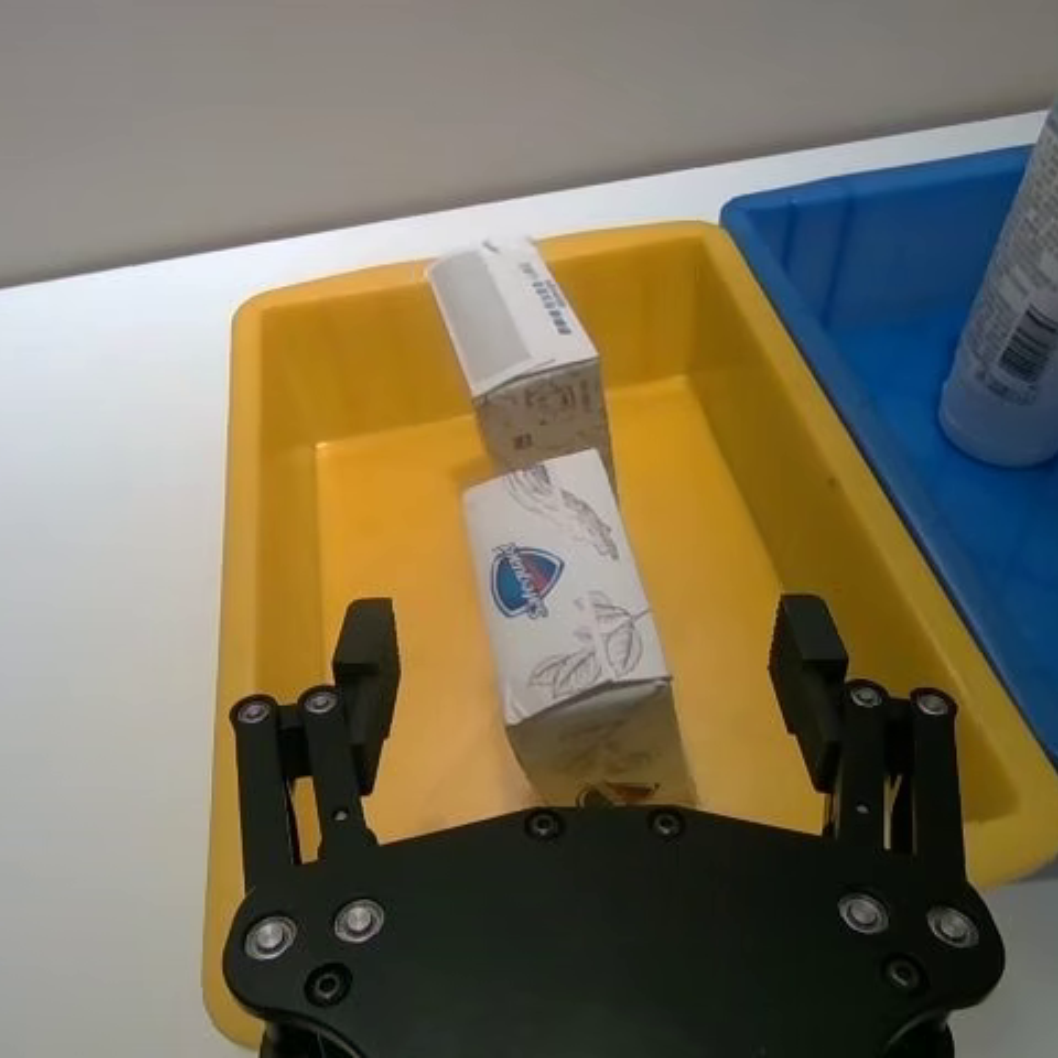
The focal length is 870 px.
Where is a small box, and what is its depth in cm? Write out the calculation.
Position in the image: (583, 671)
Edge pixels: (495, 654), (653, 623)
Apparent size = √((653 - 495)² + (654 - 623)²) = 161 px
Physical size ≈ 3.3 cm
Distance from the camera = focal length × physical size / apparent size = 870 × 3.3 / 161 = 17.8 cm
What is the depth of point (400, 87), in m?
0.392
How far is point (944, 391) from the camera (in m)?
0.343
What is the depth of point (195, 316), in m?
0.402
